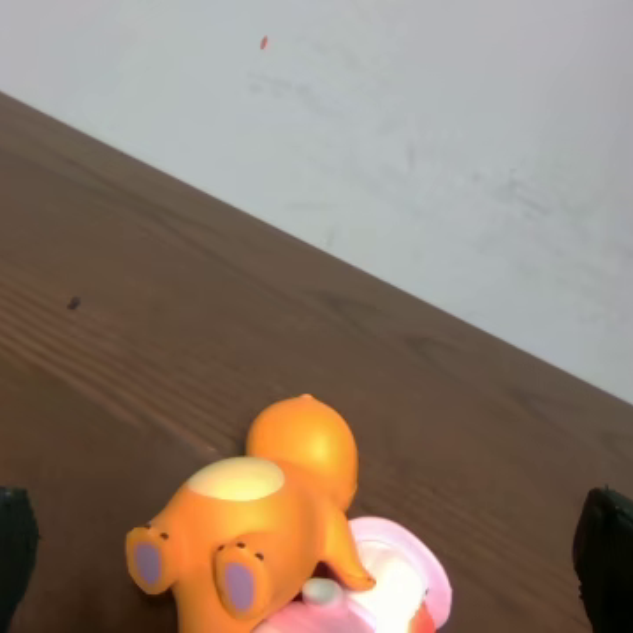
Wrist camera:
Question: The pink-white toy seen at [407, 603] closer than 8 cm to the fingertips? Format: JSON
Answer: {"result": false}

Question: What direction, left or right, puts the gripper in line with the orange toy seen at [250, 526]? Format: JSON
Answer: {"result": "left"}

Question: Along the gripper's forward direction, how far do the fingertips have left to the orange toy seen at [250, 526], in centimeters? Format: JSON
Answer: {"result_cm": 8.6}

